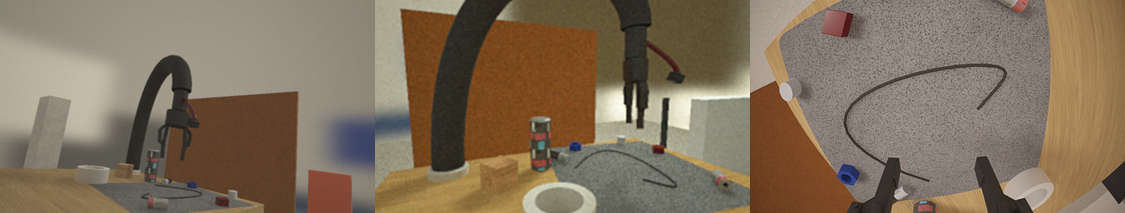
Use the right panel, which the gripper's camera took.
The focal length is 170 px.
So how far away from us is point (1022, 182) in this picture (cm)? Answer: 29.4 cm.
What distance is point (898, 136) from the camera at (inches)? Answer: Its depth is about 10.2 in.
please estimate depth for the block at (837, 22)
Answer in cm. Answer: Maybe 16.7 cm.
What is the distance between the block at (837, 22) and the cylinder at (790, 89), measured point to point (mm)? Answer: Close to 127 mm.
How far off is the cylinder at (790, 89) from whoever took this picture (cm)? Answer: Close to 18.8 cm.
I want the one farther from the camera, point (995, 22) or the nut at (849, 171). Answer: It would be the nut at (849, 171).
